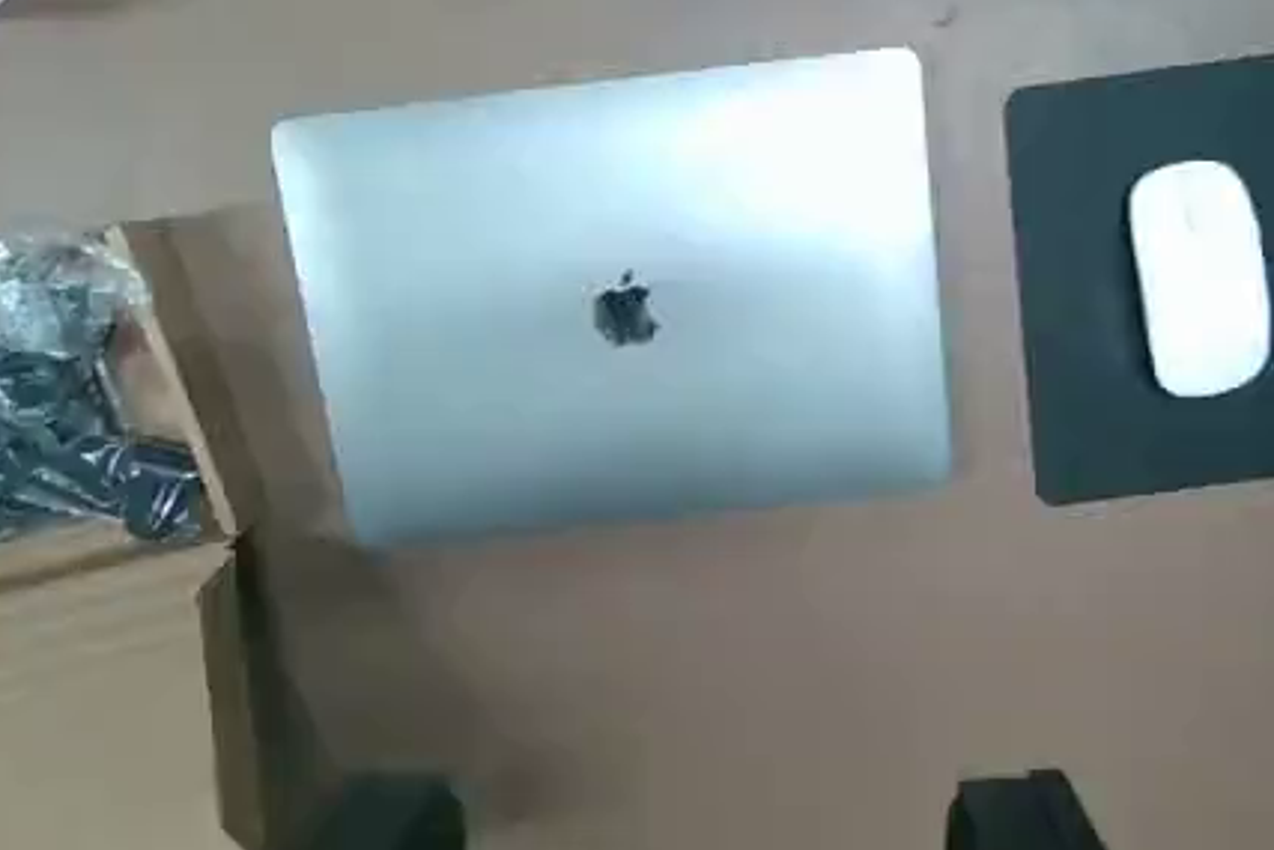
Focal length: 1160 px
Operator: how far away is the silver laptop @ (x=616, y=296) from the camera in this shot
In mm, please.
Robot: around 559 millimetres
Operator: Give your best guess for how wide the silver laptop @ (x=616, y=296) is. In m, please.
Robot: around 0.208 metres
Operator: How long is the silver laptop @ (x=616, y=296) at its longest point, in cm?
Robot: around 30.5 centimetres
